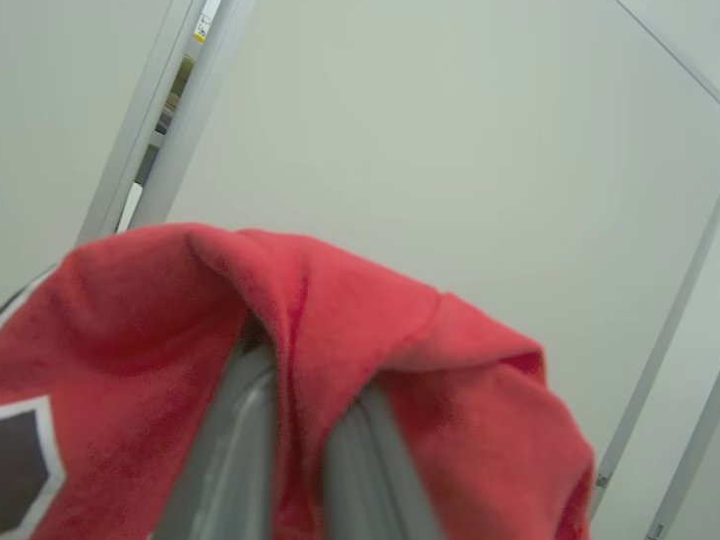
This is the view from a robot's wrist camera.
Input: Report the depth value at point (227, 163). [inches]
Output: 21.4 in
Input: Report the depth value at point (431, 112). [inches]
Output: 26.6 in
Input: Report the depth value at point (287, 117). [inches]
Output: 22.4 in
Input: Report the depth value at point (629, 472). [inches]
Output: 41.7 in
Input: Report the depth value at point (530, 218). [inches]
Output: 33.4 in
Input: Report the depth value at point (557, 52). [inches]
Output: 30.4 in
